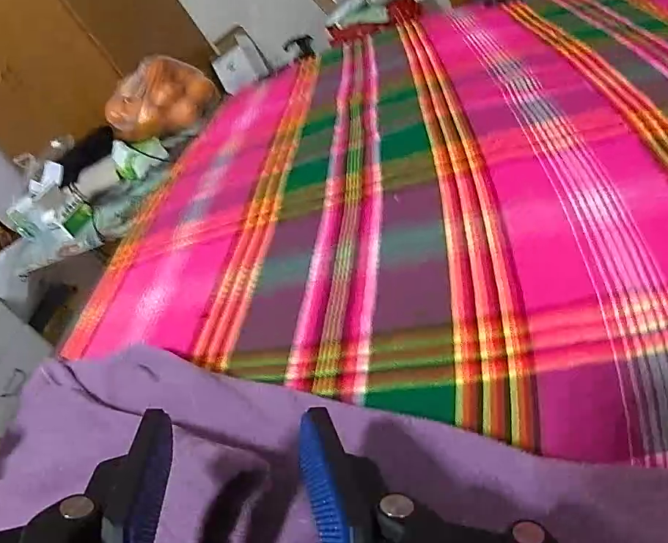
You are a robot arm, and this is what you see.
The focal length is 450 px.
What depth does the camera see the spot at pixel 141,177 at?
96.5 cm
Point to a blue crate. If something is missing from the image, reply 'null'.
null
